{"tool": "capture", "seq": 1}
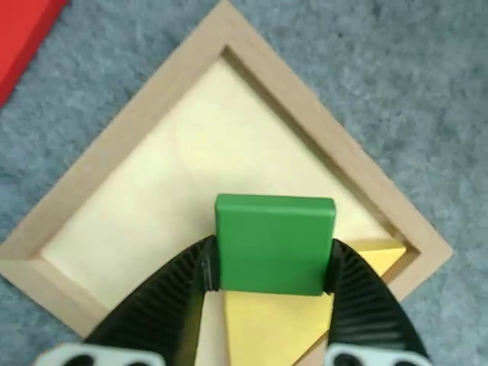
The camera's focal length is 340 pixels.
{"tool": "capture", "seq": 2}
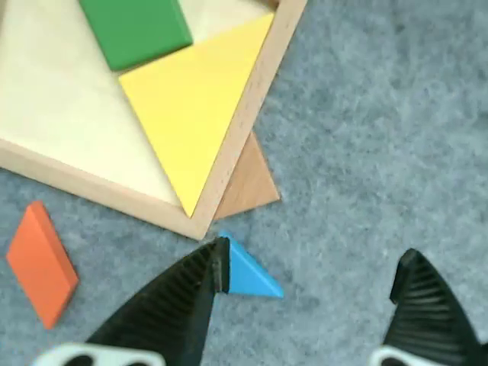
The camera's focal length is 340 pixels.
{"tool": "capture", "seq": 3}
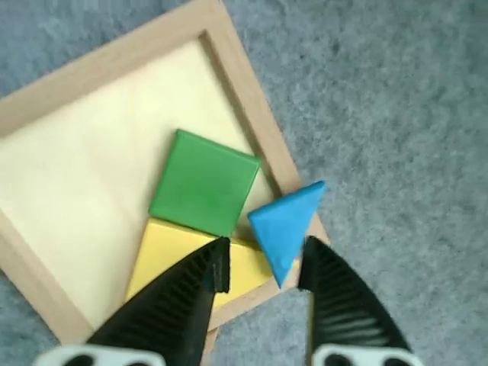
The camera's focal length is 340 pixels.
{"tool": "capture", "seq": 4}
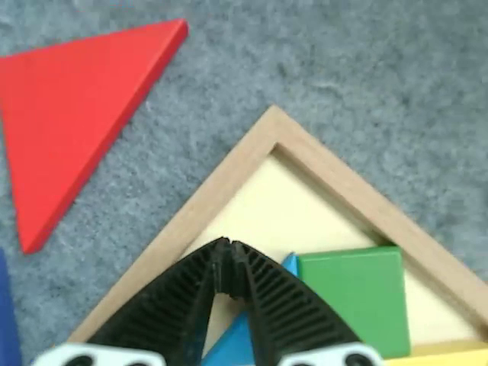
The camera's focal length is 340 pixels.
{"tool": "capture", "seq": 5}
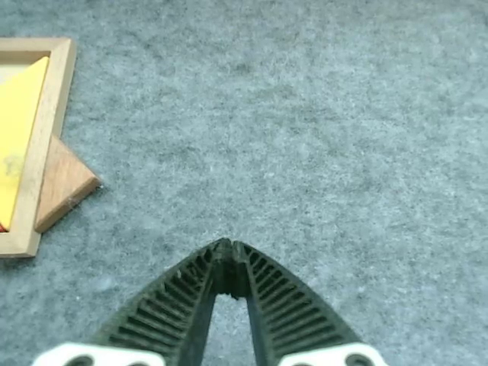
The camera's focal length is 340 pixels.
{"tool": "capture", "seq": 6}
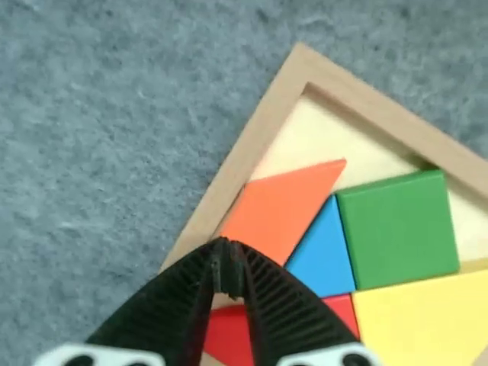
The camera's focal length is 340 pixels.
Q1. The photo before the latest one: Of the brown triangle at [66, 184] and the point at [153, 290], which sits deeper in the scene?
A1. the brown triangle at [66, 184]

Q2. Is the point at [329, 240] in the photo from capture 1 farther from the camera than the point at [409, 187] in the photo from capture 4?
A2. no

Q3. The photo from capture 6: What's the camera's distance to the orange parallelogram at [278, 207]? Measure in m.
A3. ~0.119 m

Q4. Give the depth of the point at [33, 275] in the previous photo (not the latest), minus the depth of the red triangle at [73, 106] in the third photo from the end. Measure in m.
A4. 0.035 m

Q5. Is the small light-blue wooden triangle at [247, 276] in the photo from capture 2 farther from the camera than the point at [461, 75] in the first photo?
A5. yes

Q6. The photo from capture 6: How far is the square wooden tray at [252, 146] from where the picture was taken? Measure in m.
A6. ~0.118 m

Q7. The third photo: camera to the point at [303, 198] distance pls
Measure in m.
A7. ~0.137 m

